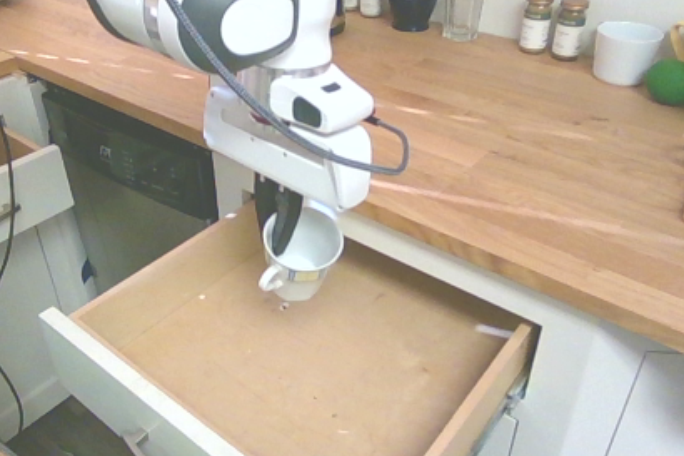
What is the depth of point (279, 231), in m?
0.681
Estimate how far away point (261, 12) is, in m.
0.497
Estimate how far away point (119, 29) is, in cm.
55.8
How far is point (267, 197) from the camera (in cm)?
67.6
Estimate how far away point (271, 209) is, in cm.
67.9
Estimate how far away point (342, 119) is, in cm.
56.1
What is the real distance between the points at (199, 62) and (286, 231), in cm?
23.9
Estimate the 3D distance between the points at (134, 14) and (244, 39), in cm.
9.6
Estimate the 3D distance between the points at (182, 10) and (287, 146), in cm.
18.6
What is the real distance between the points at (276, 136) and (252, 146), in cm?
3.5
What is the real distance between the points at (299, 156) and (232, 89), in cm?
10.3
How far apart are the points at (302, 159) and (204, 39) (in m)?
0.170
